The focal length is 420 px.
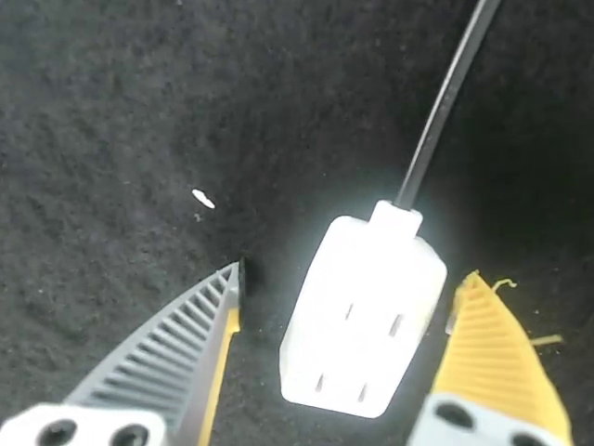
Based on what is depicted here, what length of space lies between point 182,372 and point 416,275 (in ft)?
0.18

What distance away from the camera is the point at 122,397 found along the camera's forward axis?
8.0cm

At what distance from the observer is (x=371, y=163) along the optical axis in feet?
0.34

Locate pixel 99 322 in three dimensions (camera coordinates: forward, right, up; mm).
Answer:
(122, -54, -30)

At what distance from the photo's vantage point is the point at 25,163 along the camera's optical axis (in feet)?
0.34

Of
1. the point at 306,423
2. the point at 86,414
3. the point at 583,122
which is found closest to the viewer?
the point at 86,414

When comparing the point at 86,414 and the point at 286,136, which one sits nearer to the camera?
the point at 86,414

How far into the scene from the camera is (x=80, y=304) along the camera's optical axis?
0.392ft

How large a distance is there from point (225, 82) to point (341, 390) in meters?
0.08

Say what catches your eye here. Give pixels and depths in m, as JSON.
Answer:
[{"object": "white outlet socket", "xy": [366, 316], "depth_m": 0.096}]

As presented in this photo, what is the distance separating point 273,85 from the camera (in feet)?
0.32

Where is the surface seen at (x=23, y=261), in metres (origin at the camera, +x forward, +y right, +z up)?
(0.115, -0.071, -0.012)

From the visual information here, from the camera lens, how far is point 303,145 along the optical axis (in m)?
0.10

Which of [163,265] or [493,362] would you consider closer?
[493,362]

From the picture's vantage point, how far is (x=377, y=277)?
0.10m

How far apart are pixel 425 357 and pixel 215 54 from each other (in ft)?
0.33

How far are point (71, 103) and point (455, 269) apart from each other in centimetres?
10.4

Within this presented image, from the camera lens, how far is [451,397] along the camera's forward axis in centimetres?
7.8
